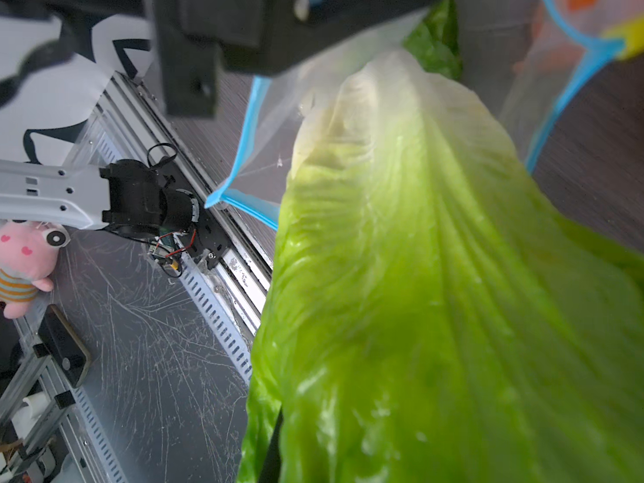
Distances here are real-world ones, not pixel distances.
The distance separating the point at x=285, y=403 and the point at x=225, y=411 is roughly 45.9 cm.
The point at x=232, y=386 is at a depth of 44.4 cm.
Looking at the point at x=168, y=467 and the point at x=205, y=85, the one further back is the point at x=168, y=467.
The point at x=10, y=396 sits 62.8 cm from the camera.
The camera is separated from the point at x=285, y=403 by 6.7 cm.
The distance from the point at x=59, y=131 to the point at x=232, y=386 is 56.5 cm.
